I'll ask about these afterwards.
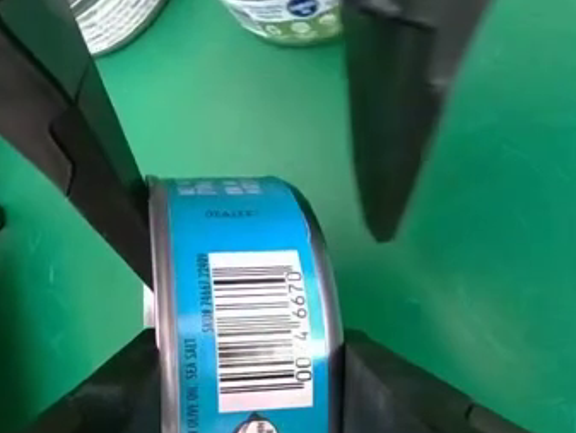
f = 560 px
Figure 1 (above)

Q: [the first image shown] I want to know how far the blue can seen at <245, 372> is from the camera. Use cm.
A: approx. 9.2 centimetres
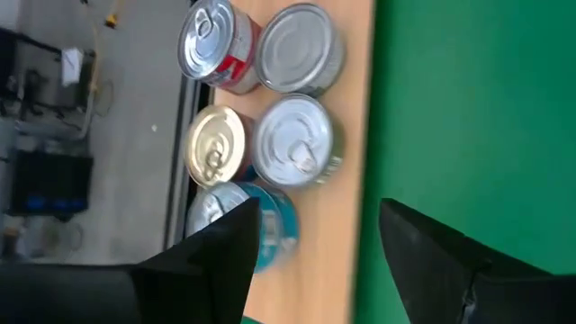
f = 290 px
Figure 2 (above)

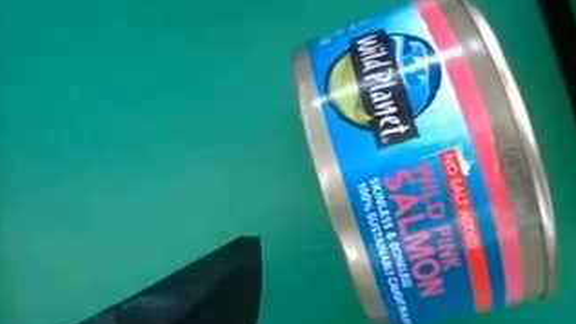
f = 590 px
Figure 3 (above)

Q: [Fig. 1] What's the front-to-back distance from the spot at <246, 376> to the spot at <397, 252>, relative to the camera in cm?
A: approx. 7.6 centimetres
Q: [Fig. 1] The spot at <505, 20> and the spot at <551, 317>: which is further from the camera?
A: the spot at <505, 20>
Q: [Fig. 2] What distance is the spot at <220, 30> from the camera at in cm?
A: approx. 27.9 centimetres
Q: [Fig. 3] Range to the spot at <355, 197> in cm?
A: approx. 12.1 centimetres
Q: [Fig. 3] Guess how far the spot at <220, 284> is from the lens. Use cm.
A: approx. 8.4 centimetres
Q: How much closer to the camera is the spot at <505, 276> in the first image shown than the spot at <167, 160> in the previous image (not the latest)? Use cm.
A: 166.1 centimetres
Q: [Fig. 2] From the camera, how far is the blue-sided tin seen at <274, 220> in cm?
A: approx. 25.1 centimetres
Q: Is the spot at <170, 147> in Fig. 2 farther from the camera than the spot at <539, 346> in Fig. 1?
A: yes
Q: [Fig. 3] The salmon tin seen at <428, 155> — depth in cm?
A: approx. 11.8 centimetres
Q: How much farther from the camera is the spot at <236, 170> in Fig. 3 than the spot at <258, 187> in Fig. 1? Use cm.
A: 8.7 centimetres
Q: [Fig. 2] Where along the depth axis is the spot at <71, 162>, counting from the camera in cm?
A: approx. 227.8 centimetres
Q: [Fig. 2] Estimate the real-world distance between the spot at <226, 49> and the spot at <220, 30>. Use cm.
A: approx. 2.5 centimetres
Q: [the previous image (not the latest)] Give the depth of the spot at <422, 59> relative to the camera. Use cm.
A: approx. 27.9 centimetres
